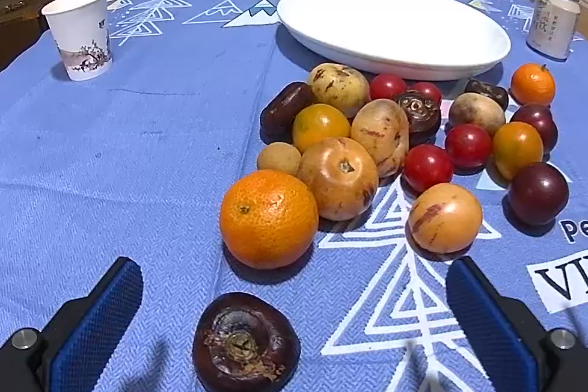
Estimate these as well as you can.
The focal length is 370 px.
Viewing this image upside down (turned, not mirrored), which side of the fruits at x=395, y=147 is the large orange at x=269, y=219 on, right or left?
(A) right
(B) left
A
If you widened the canvas to add room next to the large orange at x=269, y=219 on the side away from the fruits at x=395, y=147, which edge would you extend, right or left?
(A) left
(B) right
A
Which side of the photo, top or bottom, should a crop start from so that the fruits at x=395, y=147 disappears before the large orange at x=269, y=219?
(A) bottom
(B) top
B
